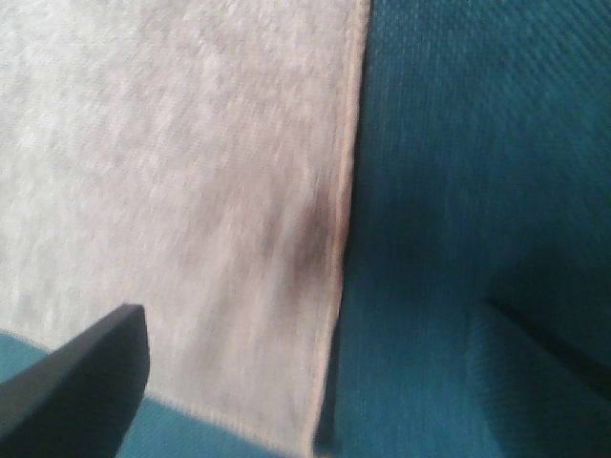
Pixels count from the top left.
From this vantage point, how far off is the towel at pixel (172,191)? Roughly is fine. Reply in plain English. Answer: As far as I can tell, the towel at pixel (172,191) is 0.16 metres from the camera.
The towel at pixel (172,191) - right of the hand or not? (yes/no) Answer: No
